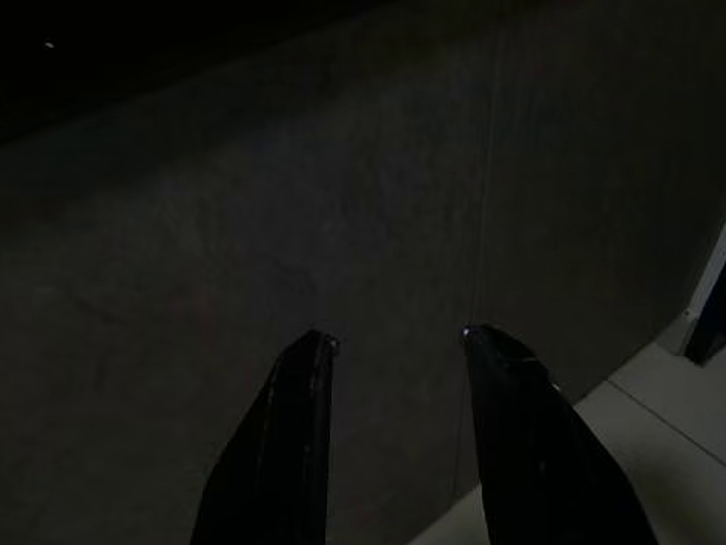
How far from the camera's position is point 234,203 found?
1.048 feet

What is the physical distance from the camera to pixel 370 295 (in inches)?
17.29

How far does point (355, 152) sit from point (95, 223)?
14.8cm

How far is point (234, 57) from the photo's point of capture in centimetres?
27.5

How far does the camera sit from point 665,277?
859mm

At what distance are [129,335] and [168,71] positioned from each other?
13.9 cm

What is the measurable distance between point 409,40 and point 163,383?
0.236m

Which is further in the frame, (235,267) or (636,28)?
(636,28)

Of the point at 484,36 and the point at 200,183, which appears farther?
the point at 484,36

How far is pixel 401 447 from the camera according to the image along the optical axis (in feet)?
1.973

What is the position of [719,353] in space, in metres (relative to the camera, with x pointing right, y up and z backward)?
(0.591, -0.135, -1.046)

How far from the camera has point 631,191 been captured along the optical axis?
2.058 ft

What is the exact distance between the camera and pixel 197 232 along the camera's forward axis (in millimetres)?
314

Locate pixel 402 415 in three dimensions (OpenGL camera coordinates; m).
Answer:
(0.035, -0.128, -0.567)

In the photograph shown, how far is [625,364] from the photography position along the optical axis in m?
1.026

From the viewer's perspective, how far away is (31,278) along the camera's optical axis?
0.889 feet

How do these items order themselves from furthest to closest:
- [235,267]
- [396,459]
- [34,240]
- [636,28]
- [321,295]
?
[396,459], [636,28], [321,295], [235,267], [34,240]

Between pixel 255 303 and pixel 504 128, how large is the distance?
0.213 metres

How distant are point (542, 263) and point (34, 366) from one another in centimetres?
43.6

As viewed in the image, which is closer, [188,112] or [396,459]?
[188,112]

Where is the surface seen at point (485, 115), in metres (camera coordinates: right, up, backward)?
(0.081, 0.105, -0.416)

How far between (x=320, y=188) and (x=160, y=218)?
3.72 inches

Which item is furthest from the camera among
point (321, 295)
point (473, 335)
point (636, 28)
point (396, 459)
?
point (396, 459)
